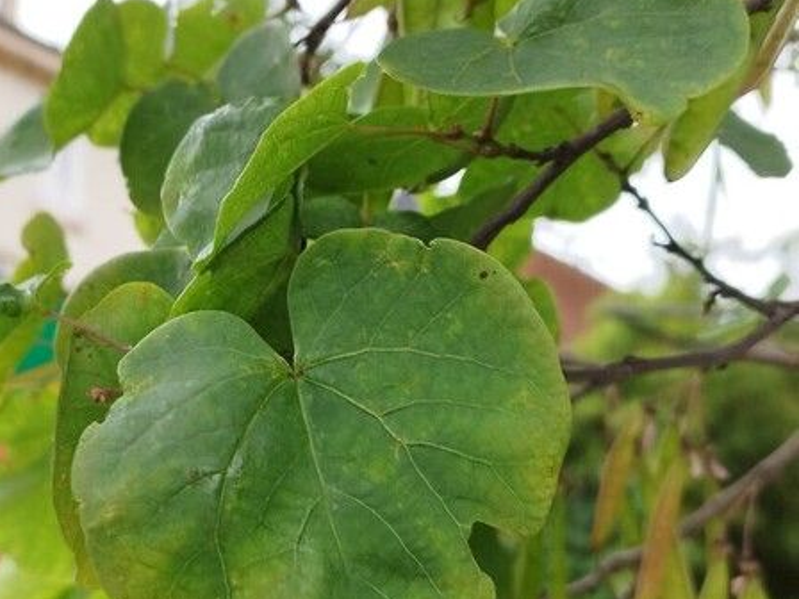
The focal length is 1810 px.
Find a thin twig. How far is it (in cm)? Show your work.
Position in the image: (687, 254)
Edge pixels: (600, 155), (771, 316)
Size in the image = √((771 - 600)² + (316 - 155)²) = 235 px
Real size ≈ 6.8 cm
Distance from the camera = focal length · real size / size in the image = 1810 · 6.8 / 235 = 52.4 cm
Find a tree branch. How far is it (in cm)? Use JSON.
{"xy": [692, 519], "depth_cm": 60.9}
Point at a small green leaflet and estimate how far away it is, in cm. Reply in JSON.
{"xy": [330, 462], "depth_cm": 39.7}
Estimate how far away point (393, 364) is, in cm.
40.5
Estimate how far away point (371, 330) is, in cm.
40.8
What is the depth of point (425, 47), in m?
0.43
